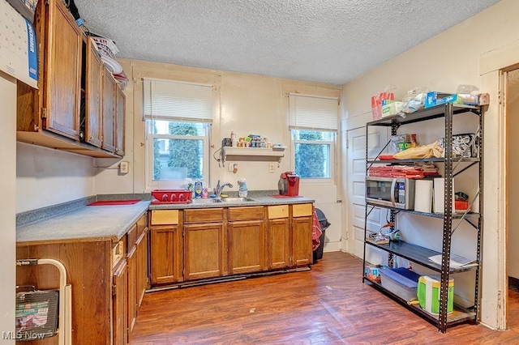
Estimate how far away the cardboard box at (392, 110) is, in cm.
245.1
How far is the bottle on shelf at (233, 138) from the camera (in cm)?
335.9
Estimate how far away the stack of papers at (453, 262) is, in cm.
211.7
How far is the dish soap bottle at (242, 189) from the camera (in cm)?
336.7
